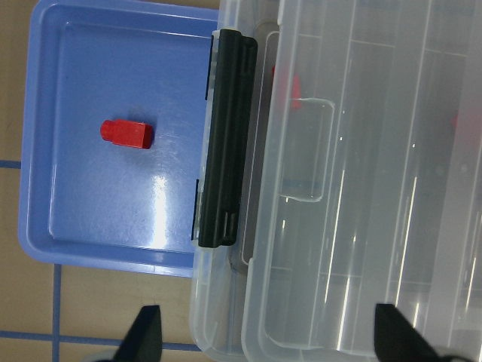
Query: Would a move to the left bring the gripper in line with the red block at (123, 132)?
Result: Yes
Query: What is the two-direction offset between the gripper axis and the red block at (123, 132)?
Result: 16.0 cm left / 9.0 cm up.
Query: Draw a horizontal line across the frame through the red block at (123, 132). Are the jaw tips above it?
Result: No.
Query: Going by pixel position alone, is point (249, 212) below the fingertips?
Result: No.
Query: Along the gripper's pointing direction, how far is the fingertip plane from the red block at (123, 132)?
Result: Approximately 27.9 cm.
